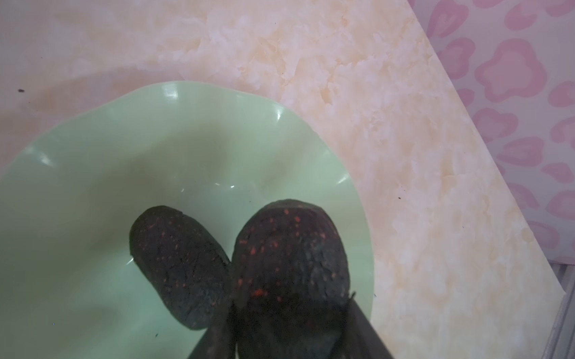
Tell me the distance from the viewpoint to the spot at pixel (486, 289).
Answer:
31.0 cm.
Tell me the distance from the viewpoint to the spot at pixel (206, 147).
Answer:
17.9 cm.
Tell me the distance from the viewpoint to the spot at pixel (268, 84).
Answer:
24.4 cm.
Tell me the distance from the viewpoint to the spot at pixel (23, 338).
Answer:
11.0 cm.
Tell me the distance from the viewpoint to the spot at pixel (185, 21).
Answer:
22.3 cm.
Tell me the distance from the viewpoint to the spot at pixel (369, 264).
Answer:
17.8 cm.
